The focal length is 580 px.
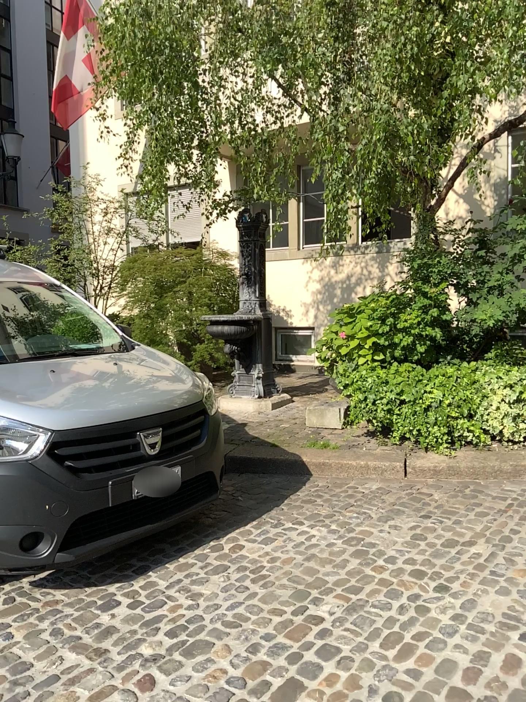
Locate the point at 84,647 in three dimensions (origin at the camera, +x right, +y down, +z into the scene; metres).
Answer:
(-0.70, 1.17, 2.29)

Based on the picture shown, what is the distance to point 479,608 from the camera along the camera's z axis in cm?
244

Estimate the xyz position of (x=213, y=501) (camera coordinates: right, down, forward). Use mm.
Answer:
(-331, 1004, 3834)

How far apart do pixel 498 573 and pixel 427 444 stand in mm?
1938

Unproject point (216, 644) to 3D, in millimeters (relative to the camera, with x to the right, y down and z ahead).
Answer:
(-186, 1150, 2273)

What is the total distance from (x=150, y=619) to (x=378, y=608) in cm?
96

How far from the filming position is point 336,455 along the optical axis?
4.72 m

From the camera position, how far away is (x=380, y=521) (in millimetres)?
3414

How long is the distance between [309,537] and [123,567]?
1009 mm

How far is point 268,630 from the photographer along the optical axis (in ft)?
7.72

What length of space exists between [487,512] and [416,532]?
20.8 inches

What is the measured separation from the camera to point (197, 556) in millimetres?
3043

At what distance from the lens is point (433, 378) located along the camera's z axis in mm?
4641

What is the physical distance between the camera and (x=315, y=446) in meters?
4.97

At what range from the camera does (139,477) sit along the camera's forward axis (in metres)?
2.85

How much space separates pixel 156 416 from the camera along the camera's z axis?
117 inches
